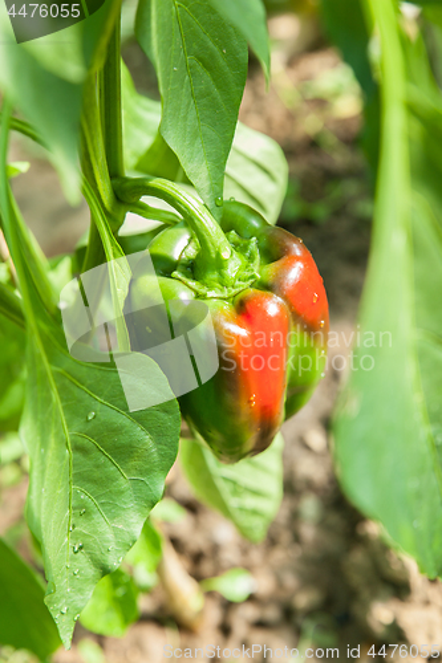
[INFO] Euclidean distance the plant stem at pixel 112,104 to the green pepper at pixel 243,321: 86 millimetres.
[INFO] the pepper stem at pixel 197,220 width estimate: 9 millimetres.
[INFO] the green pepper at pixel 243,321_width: 71 millimetres.
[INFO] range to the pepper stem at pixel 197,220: 264 millimetres.
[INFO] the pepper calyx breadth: 31 millimetres.
